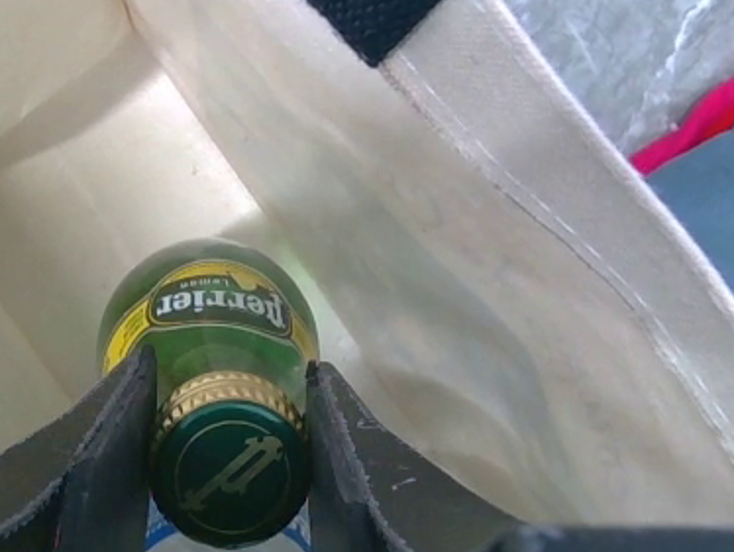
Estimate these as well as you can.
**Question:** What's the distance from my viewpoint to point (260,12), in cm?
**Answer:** Depth: 14.3 centimetres.

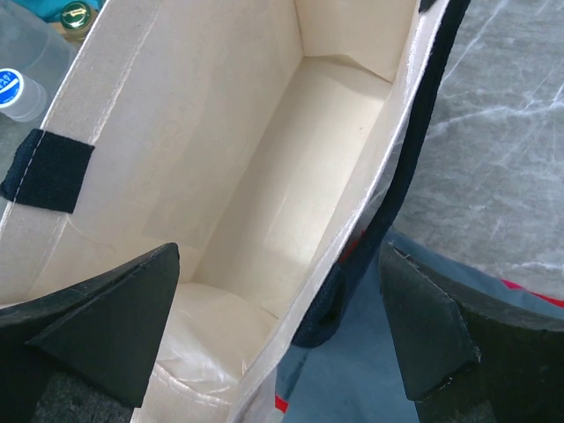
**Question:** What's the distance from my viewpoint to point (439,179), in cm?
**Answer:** Depth: 40.0 centimetres.

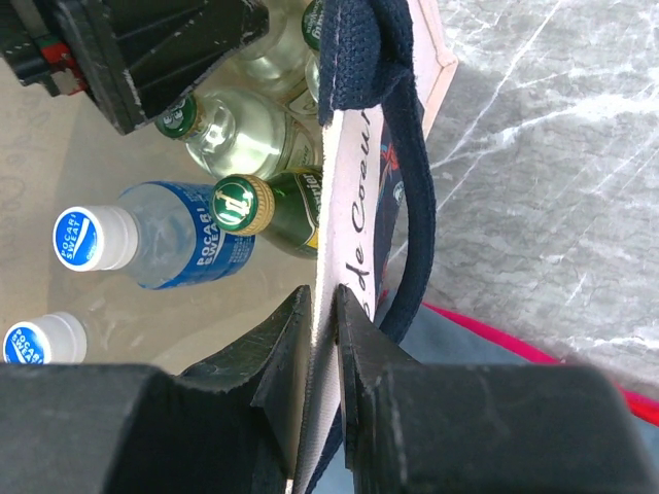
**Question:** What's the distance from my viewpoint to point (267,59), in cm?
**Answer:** Depth: 24.5 centimetres.

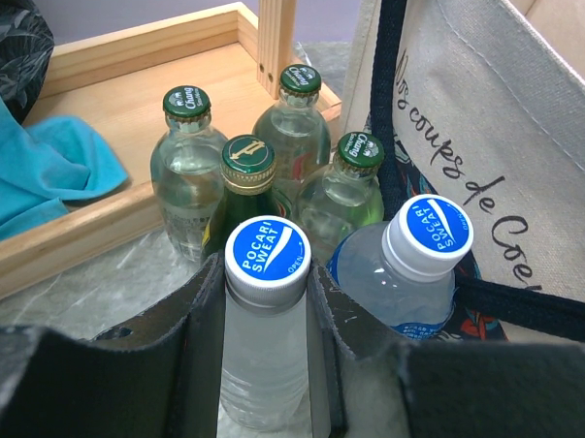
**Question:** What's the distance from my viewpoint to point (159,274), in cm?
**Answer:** Depth: 33.8 centimetres.

